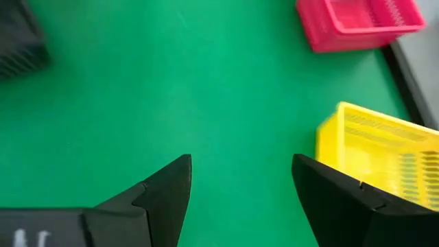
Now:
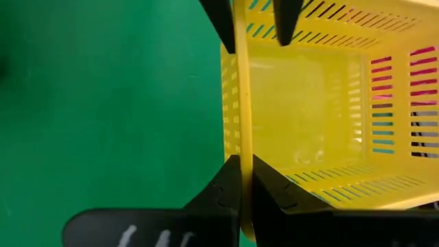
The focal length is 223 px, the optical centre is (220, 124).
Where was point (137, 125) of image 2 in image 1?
[150, 82]
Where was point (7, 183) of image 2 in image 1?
[63, 132]
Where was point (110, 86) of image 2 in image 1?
[123, 56]
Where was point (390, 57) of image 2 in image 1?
out of view
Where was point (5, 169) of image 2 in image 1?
[60, 122]
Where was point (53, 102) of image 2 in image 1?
[84, 72]
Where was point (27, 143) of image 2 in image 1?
[71, 103]
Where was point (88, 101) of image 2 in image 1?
[109, 69]
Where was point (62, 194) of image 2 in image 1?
[103, 137]
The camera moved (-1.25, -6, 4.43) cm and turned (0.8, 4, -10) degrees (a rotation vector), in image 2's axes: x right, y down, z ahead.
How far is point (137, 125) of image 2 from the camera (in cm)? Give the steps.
Match in image 1: (150, 82)
Lens distortion: small
Corrected for the turn = (150, 82) rotated by (-0.8, -4, 10) degrees = (141, 71)
Shift in y = 71 − 125 = -54 px
Pixels from centre = 71 − 124 = -53 px
Depth = (focal length × move down − pixels from centre × move ahead) ÷ shift = (223 × (-6) − (-53) × 4.43) ÷ (-54) = (-1338 − (-234.79)) ÷ (-54) = -1103.21 ÷ (-54) = 20.4 cm
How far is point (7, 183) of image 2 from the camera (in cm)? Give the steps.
Match in image 1: (63, 132)
Lens distortion: small
Corrected for the turn = (63, 132) rotated by (-0.8, -4, 10) degrees = (39, 105)
Shift in y = 105 − 183 = -78 px
Pixels from centre = 105 − 124 = -19 px
Depth = (focal length × move down − pixels from centre × move ahead) ÷ shift = (223 × (-6) − (-19) × 4.43) ÷ (-78) = (-1338 − (-84.17)) ÷ (-78) = -1253.83 ÷ (-78) = 16.1 cm
